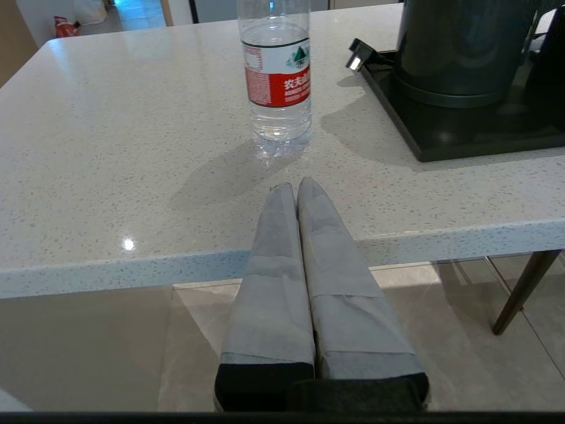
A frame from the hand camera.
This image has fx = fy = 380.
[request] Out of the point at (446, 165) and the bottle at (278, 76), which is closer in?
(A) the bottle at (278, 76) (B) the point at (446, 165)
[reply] A
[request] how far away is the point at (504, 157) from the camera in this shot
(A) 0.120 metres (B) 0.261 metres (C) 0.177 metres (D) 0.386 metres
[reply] D
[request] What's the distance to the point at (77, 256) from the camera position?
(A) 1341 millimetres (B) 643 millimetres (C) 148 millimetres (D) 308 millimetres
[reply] D
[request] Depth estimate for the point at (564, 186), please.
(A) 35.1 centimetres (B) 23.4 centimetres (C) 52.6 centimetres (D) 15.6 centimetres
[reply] A
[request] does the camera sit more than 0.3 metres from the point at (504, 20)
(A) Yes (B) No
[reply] A
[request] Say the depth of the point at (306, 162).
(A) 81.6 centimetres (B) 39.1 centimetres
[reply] B
